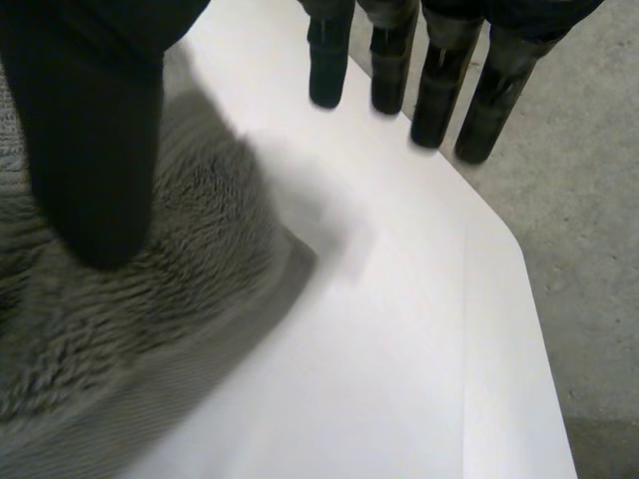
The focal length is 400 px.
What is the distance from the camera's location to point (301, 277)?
7.49 inches

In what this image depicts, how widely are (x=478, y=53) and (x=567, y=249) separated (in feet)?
1.040

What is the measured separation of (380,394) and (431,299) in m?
0.109

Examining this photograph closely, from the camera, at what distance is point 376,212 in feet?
0.970

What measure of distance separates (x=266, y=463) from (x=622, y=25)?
589mm

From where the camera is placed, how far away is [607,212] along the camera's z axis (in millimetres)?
546

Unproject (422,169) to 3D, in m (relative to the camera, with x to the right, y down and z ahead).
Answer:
(0.123, -0.077, 0.454)

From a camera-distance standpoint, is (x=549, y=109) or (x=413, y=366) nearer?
(x=413, y=366)

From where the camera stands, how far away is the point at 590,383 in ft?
2.199

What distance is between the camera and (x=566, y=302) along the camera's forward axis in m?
0.621

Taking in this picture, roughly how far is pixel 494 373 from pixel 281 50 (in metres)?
0.333

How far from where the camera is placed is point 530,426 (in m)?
0.275

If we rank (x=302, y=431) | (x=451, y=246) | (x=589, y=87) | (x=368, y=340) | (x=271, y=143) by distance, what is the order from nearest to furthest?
(x=302, y=431) → (x=368, y=340) → (x=271, y=143) → (x=451, y=246) → (x=589, y=87)

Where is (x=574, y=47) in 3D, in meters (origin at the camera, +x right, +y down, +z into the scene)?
(0.316, -0.231, 0.475)

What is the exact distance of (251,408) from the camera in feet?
0.436

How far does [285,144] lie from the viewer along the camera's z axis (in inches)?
10.36

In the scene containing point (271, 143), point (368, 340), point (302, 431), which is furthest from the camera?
point (271, 143)

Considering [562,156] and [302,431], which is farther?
[562,156]

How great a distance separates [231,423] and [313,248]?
0.343ft

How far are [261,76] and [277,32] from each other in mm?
127

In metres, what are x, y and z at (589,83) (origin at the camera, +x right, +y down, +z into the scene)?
(0.343, -0.192, 0.488)

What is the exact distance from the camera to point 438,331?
254mm

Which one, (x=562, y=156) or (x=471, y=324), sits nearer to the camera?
(x=471, y=324)
